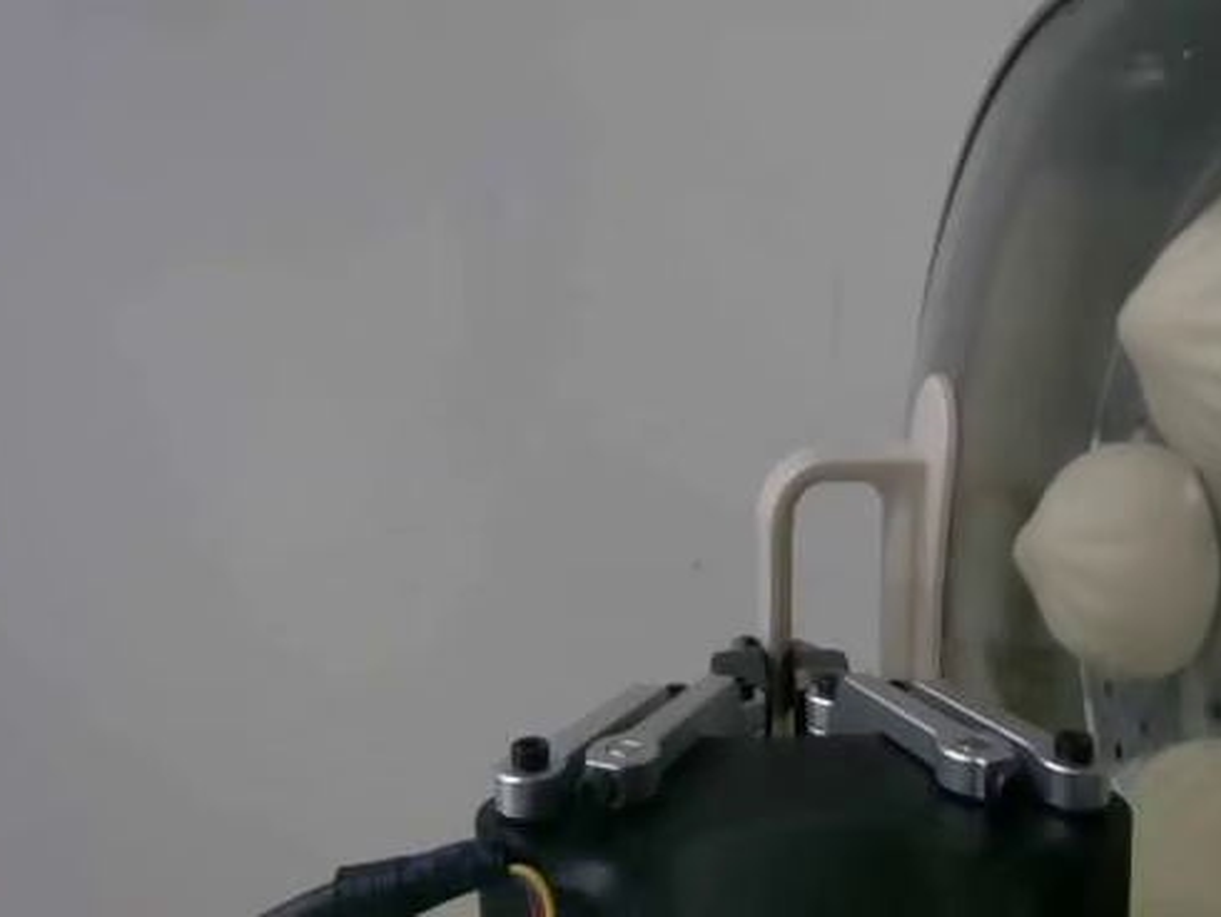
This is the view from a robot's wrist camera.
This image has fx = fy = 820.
Operator: Where along the depth axis is the baozi near (1115, 546), counting from the camera (mm)? Number only.
Robot: 253
Operator: would the baozi near (1115, 546) be more than 130 millimetres across
Answer yes or no.
Robot: No
